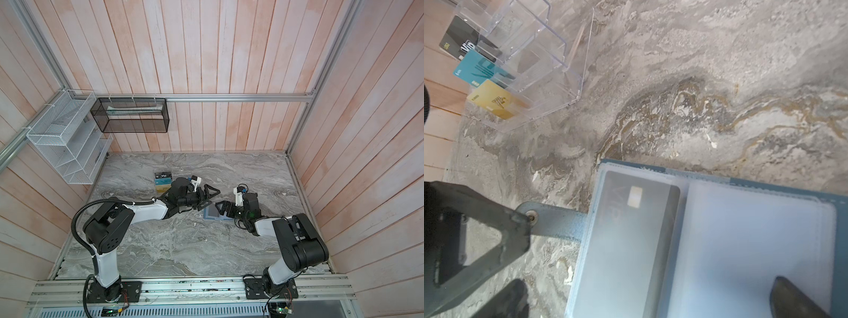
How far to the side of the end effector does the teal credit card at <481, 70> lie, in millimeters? The side offset from the fingertips to the teal credit card at <481, 70> works out to 203 mm to the left.
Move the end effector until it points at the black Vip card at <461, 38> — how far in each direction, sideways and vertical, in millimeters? The sideways and vertical offset from the gripper's axis to the black Vip card at <461, 38> is 219 mm to the left and 61 mm up.
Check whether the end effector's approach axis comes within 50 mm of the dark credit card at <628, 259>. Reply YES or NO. YES
